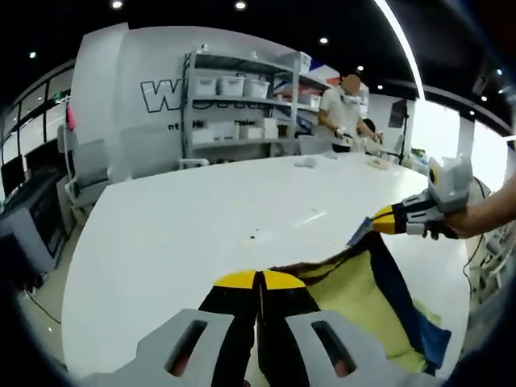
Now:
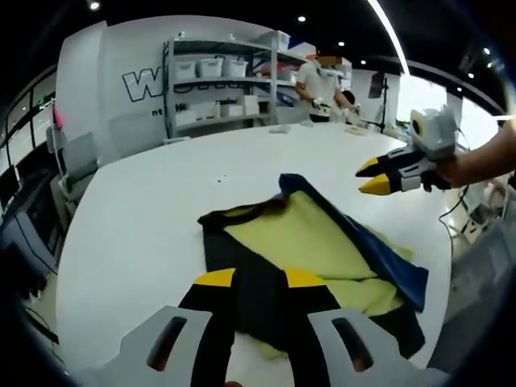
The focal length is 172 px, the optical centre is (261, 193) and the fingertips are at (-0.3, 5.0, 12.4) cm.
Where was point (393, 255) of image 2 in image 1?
[426, 323]
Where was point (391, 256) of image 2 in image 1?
[425, 325]
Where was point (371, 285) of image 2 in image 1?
[406, 357]
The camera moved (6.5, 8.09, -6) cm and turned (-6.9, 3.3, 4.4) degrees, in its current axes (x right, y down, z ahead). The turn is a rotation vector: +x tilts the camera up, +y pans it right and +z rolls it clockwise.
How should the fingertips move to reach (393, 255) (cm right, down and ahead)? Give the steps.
Match in image 1: (426, 323)
Lens distortion: too large to triangulate
Depth by eye ~ 21.2 cm
Right of the camera ~ 22.4 cm
Down from the camera ~ 10.7 cm
Offset = (right, down, depth) - fingertips = (22.4, 10.7, 21.2) - (-0.3, 5.0, 12.4) = (22.7, 5.7, 8.8) cm
Between the fingers? no
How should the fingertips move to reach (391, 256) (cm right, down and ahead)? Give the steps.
Match in image 1: (425, 325)
Lens distortion: too large to triangulate
Depth by eye ~ 21.1 cm
Right of the camera ~ 21.9 cm
Down from the camera ~ 10.7 cm
Offset = (right, down, depth) - fingertips = (21.9, 10.7, 21.1) - (-0.3, 5.0, 12.4) = (22.2, 5.7, 8.7) cm
Between the fingers? no
